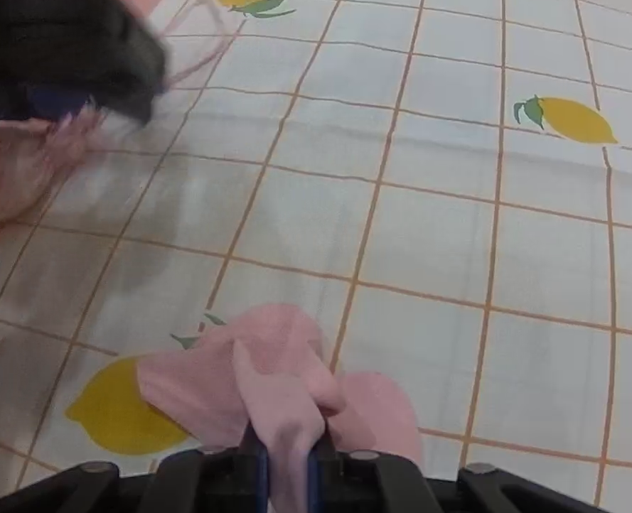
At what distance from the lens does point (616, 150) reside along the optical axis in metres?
0.215

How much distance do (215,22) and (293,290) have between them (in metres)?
0.188

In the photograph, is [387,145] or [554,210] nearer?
[554,210]

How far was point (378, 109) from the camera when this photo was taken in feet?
0.782

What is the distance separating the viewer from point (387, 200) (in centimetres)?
21.0

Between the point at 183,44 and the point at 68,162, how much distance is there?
9.8 cm

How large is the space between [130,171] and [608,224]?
0.208 metres

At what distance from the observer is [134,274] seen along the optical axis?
202mm

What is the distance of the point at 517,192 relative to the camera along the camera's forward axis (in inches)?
8.16

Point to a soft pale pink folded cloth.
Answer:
(281, 386)

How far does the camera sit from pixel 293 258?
20.0cm

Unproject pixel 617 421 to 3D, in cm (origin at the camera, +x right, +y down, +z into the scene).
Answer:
(10.3, 5.4, 15.5)

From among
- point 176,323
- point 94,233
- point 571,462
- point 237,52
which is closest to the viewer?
point 571,462

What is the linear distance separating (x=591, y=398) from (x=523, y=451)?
32 mm

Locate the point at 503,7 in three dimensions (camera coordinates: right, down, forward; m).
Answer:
(0.112, -0.150, 0.281)

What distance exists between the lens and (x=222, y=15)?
0.969 ft

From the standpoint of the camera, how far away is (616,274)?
183 mm

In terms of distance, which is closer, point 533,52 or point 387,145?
point 387,145
